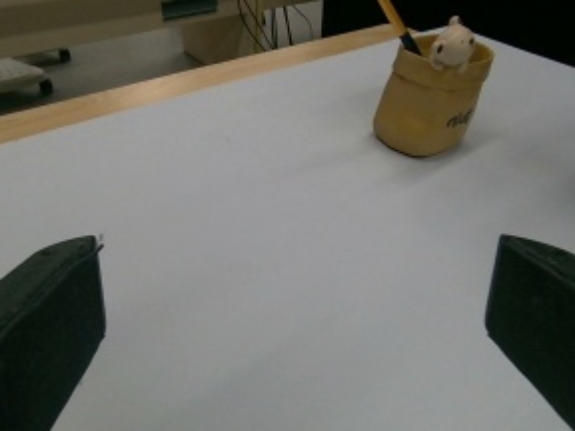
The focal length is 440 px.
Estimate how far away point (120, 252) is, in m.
0.271
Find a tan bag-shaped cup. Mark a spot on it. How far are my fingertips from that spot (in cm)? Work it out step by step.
Where the fingertips would meet: at (287, 258), depth ≈ 11.4 cm
Tan bag-shaped cup: at (430, 96), depth ≈ 32.8 cm
Forward = object depth - fingertip depth = 32.8 - 11.4 = 21.4 cm
Right of the fingertips ≈ 12.7 cm
Down from the fingertips ≈ -10.8 cm
Total distance = √(forward² + right² + down²) = √(21.4² + 12.7² + (-10.8)²) = 27.1 cm
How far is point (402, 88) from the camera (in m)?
0.339
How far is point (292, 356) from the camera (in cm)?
22.0
